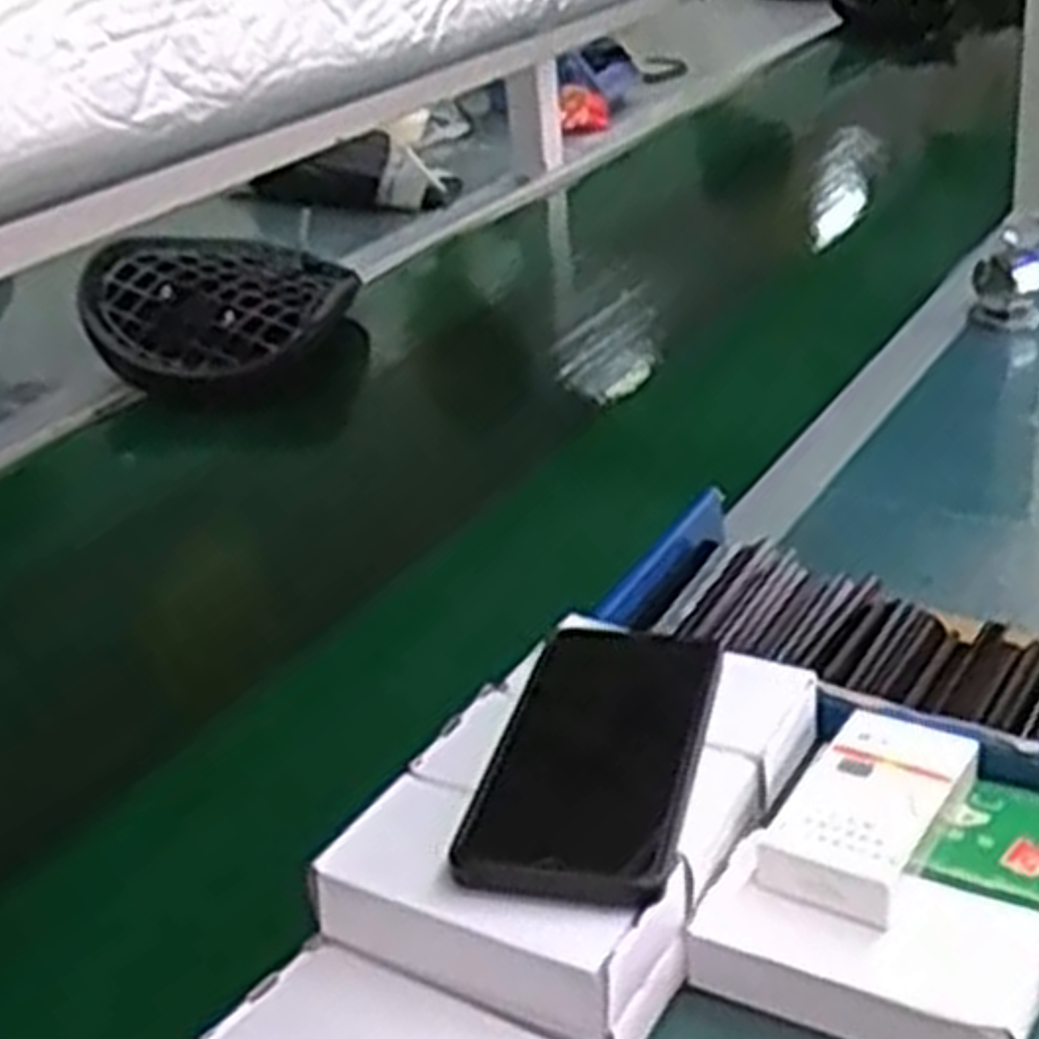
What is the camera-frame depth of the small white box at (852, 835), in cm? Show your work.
Edges: (921, 723), (806, 905)
True size across the line of sight ≈ 8.5 cm
Size in pixels = √((921 - 806)² + (905 - 723)²) = 215 px
Focal length ≈ 1510 px
Depth = focal length · true size / size in pixels = 1510 · 8.5 / 215 = 59.7 cm
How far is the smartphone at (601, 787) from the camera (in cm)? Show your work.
Edges: (617, 629), (551, 901)
True size across the line of sight ≈ 10.9 cm
Size in pixels = √((617 - 551)² + (901 - 629)²) = 280 px
Depth = focal length · true size / size in pixels = 1510 · 10.9 / 280 = 58.8 cm
